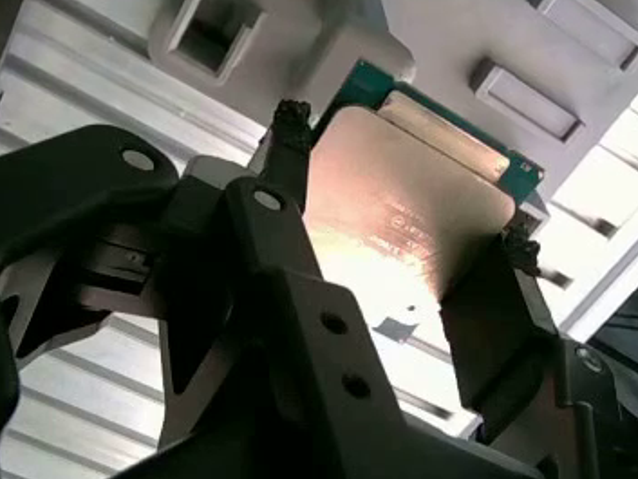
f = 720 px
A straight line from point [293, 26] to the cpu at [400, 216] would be 22cm long.
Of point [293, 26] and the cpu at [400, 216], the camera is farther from point [293, 26].
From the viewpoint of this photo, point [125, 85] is 36cm away.
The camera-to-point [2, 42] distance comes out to 33cm.
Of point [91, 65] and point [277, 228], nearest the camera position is point [277, 228].
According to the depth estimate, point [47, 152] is 10cm from the camera.
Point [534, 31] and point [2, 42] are 25cm apart.
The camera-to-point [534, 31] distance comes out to 34cm.
